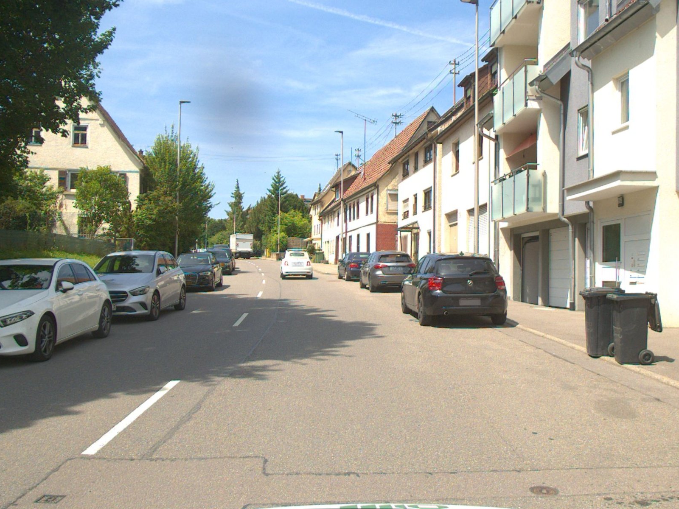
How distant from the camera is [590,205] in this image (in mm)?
15874

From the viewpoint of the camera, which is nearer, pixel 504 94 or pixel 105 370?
pixel 105 370

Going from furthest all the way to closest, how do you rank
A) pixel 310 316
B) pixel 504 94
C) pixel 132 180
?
pixel 132 180, pixel 504 94, pixel 310 316

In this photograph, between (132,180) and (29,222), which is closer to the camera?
(29,222)

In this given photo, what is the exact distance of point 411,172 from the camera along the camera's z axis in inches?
1545

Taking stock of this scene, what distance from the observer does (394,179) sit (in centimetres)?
4397

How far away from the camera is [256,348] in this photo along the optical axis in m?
11.0

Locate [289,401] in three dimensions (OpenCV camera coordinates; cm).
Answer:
(-52, 146, 716)

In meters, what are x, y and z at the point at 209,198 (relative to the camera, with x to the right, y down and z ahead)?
(-8.25, -3.37, 43.74)

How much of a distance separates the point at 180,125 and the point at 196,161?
2823 millimetres

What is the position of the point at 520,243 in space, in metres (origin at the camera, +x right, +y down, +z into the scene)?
(6.17, -0.37, 23.18)

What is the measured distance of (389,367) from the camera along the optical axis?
9.16 meters

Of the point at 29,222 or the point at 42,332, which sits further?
the point at 29,222

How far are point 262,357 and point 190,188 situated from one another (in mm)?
33275

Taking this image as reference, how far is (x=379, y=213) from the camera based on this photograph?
4376 centimetres

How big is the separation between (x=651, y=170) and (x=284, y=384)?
29.2 feet

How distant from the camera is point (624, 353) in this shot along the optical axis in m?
9.06

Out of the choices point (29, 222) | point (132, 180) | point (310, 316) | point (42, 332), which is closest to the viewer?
point (42, 332)

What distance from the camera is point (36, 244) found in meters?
26.2

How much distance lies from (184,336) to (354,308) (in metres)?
6.27

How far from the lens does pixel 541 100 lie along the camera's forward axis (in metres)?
18.7

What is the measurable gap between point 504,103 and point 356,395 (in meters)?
15.7

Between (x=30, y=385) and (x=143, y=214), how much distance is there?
32.3 meters
